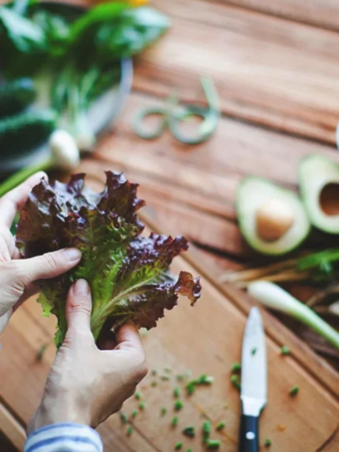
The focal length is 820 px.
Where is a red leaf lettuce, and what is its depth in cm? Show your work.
Position in the image: (104, 252)
Edge pixels: (30, 193), (170, 308)
Size in the image = sqrt((170 - 30)**2 + (308 - 193)**2) = 181 px
Actual size ~ 17.3 cm
Depth = focal length * actual size / size in the image = 820 * 17.3 / 181 = 78.4 cm
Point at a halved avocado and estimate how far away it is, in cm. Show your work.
Position in the image: (270, 216)
Edge pixels: (241, 180), (295, 247)
Size in the image = sqrt((295 - 241)**2 + (247 - 180)**2) = 86 px
Actual size ~ 10.1 cm
Depth = focal length * actual size / size in the image = 820 * 10.1 / 86 = 96.3 cm
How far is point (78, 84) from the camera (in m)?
1.094
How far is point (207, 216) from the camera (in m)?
1.010
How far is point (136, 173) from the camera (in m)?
1.042
